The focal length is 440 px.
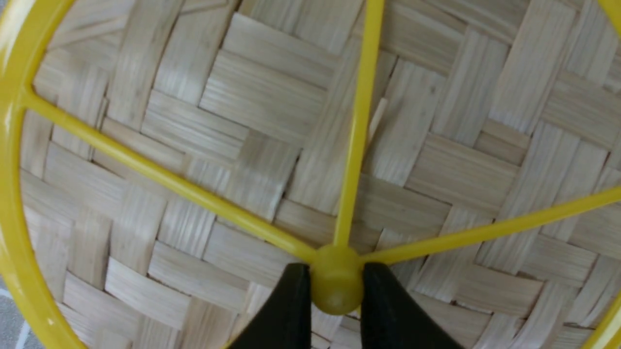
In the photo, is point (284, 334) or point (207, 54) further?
point (207, 54)

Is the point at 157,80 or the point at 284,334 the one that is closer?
the point at 284,334

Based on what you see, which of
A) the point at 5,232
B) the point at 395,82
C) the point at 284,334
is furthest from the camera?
the point at 5,232

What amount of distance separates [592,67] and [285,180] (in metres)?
0.083

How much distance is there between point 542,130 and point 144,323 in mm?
131

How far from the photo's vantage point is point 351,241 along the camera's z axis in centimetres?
12.2

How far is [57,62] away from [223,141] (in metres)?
0.050

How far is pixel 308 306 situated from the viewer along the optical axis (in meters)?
0.102

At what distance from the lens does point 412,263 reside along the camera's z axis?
4.97 inches

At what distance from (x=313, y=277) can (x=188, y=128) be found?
5.1 cm

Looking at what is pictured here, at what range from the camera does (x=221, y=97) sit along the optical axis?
11.4 cm

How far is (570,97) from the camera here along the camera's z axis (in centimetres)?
11.2

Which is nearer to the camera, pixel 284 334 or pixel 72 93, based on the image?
pixel 284 334

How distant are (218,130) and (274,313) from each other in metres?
0.052

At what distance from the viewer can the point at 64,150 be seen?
0.126m

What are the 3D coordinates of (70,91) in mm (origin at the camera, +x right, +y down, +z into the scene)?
(-68, -25, 121)

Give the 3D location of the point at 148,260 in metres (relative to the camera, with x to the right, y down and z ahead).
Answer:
(-0.051, 0.023, 0.133)

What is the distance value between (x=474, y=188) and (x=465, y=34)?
3.8cm

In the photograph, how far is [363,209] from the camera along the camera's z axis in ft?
0.390

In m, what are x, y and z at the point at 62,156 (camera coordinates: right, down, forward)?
(-0.074, -0.007, 0.127)

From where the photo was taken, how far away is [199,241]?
12.8cm

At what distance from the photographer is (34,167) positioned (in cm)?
13.2

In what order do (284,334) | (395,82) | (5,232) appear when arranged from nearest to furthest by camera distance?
(284,334) < (395,82) < (5,232)
